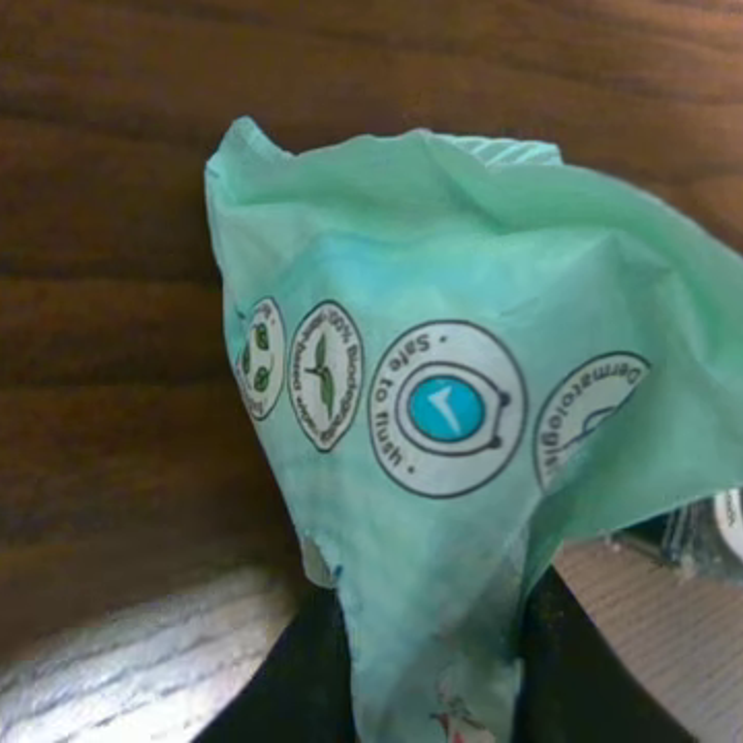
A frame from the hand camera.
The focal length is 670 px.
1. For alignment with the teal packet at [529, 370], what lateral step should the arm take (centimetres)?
1.1 to the right
